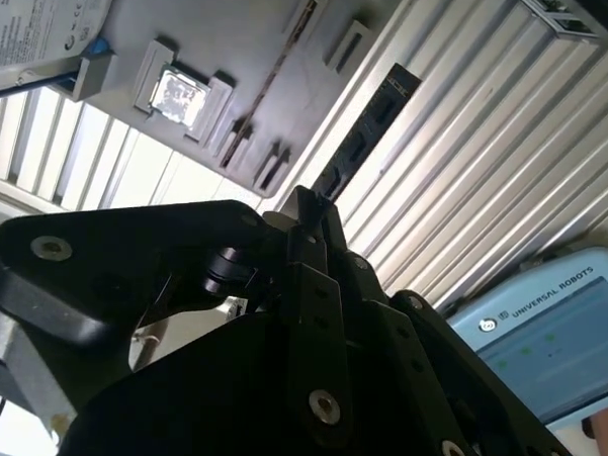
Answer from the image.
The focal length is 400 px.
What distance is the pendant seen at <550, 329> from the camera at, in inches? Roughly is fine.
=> 16 in
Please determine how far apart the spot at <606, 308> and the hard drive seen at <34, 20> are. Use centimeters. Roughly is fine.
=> 50 cm
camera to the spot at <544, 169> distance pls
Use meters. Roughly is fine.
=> 0.34 m
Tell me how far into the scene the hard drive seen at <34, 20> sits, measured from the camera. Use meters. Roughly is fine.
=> 0.21 m
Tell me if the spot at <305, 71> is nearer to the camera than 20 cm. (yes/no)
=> No
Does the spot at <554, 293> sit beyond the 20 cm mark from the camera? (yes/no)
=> Yes
